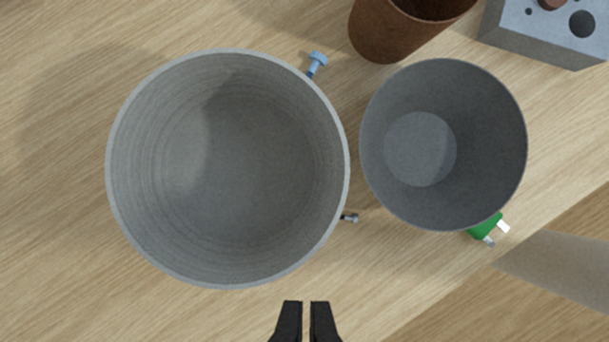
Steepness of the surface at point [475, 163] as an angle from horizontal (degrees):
56°
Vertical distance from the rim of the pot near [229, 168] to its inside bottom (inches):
5.2 in
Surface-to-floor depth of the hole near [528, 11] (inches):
0.3 in
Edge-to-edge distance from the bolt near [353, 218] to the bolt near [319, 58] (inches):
5.1 in
